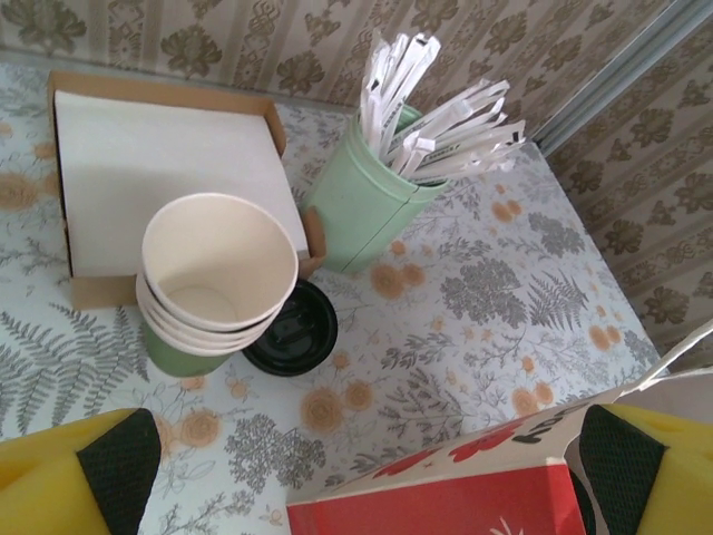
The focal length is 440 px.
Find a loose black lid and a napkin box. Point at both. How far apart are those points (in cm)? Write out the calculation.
Loose black lid: pixel (292, 329), depth: about 40.0 cm
Napkin box: pixel (167, 145), depth: about 41.3 cm
Offset across the image: about 21.2 cm
Depth offset = 41.3 - 40.0 = 1.3 cm
Total distance = sqrt(offset across the image^2 + depth offset^2) = sqrt(21.2^2 + 1.3^2) = 21.2 cm
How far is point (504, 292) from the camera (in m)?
0.60
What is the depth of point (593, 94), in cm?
81.3
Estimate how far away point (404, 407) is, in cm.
43.8
